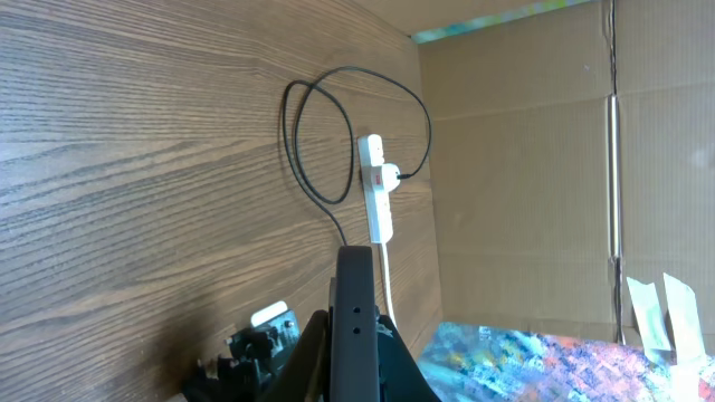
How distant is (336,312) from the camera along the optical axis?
0.08 m

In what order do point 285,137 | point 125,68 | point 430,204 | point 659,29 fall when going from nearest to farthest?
point 125,68
point 285,137
point 659,29
point 430,204

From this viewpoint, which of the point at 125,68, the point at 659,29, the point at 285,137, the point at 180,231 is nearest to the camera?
the point at 125,68

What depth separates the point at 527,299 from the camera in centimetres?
95.4

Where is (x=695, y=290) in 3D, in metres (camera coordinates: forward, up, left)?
(0.779, -0.193, -0.730)

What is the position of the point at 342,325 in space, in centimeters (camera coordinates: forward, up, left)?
(7.9, -2.7, 0.3)

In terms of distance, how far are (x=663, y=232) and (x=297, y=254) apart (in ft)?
2.65

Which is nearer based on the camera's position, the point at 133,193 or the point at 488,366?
the point at 133,193

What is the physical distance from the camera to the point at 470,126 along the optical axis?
961 mm

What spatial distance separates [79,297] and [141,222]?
7.4 cm

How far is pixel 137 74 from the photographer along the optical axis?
0.33 m

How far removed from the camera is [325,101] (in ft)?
1.92

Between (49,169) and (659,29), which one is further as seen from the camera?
(659,29)

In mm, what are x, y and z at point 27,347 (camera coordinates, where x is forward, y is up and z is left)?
(251, -102, 230)

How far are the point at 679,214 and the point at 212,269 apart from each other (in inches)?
36.71

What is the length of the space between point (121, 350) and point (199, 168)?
0.589 feet

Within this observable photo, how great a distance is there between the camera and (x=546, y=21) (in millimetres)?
840

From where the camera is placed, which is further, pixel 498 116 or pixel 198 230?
pixel 498 116

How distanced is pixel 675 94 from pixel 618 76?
11.1 centimetres

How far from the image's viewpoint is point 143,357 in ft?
1.04

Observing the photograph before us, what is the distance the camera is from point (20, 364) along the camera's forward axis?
0.25 metres

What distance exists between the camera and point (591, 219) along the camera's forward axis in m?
0.85

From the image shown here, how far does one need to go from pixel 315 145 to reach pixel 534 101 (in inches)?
23.97

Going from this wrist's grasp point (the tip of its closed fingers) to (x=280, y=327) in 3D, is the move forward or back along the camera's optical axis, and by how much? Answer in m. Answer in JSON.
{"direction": "forward", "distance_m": 0.209}

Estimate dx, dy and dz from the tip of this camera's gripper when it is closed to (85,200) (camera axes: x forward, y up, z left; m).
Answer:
(0.189, 0.035, 0.215)

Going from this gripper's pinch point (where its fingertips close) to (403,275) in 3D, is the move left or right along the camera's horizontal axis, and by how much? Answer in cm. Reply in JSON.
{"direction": "right", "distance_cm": 10.5}

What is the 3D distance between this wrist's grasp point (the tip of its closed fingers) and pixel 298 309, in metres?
0.43
